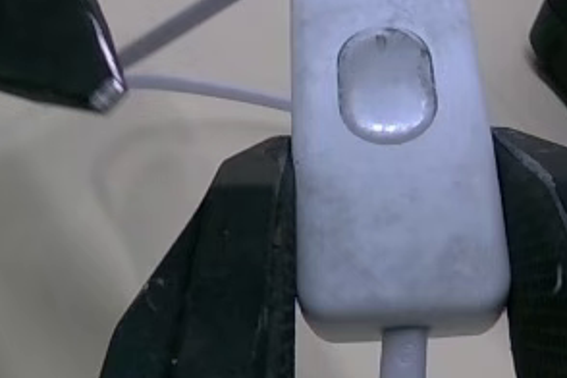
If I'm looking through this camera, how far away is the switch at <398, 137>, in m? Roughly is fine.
0.09

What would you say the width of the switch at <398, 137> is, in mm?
12

